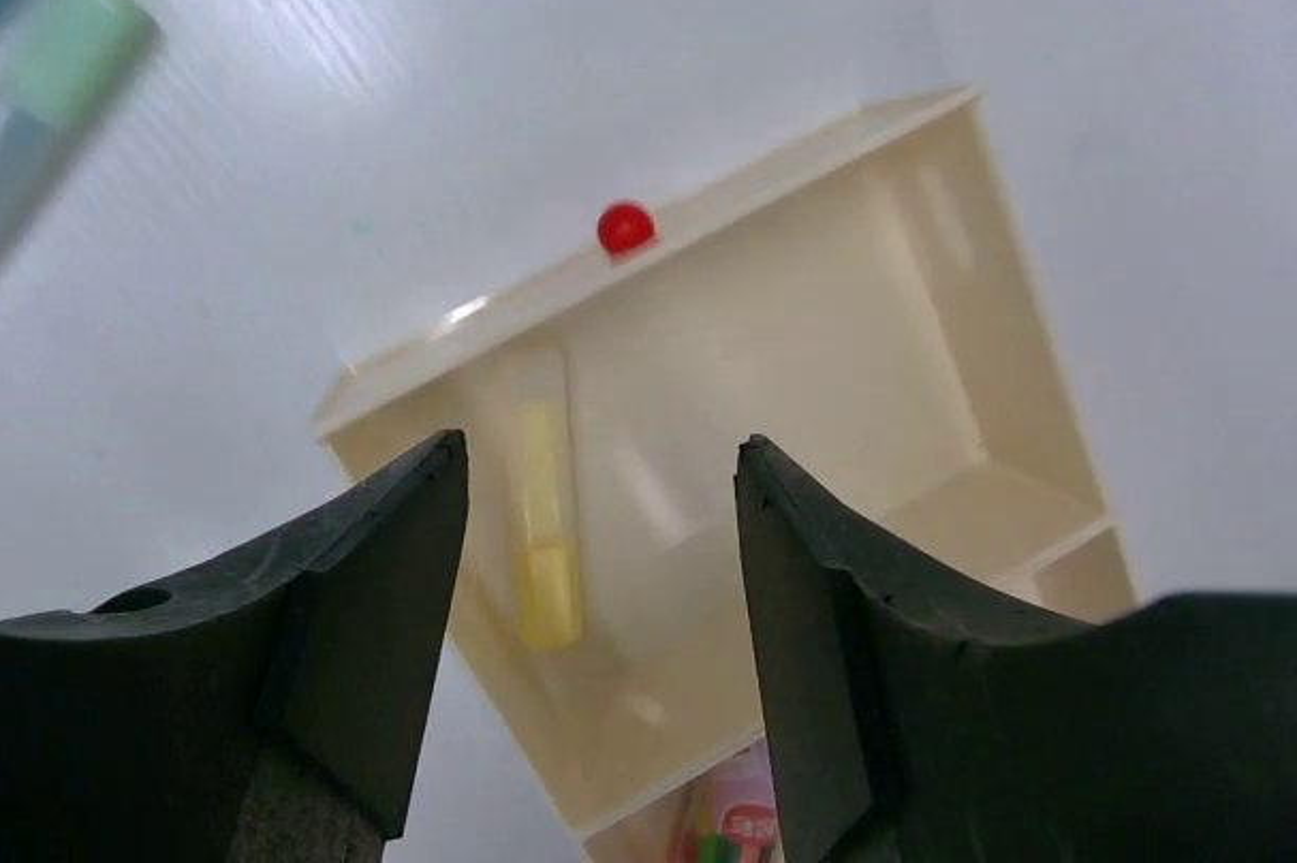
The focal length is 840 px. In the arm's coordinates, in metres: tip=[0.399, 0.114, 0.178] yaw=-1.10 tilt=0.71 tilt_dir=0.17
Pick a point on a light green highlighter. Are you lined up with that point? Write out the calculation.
Light green highlighter: pixel (88, 35)
Where the gripper would land if lowered straight down: (509, 306)
Error right in the picture ≈ -0.126 m
Error up in the picture ≈ 0.090 m
Picture right, in the arm's axes = (cos(yaw), sin(yaw)) = (cos(-1.10), sin(-1.10)) = (0.454, -0.891)
Picture up, in the arm's axes = (-sin(yaw), cos(yaw)) = (0.891, 0.454)
Move = error right × picture right + error up × picture up = -0.126 × (0.454, -0.891) + 0.090 × (0.891, 0.454) = (0.023, 0.153) m
Goal = tip + move = (0.399, 0.114) + (0.023, 0.153) = (0.422, 0.267) m
Length of the move = √(0.023² + 0.153²) = 0.155 m
Lined up (within 0.02 m)? 0.155 ≥ 0.02, so no
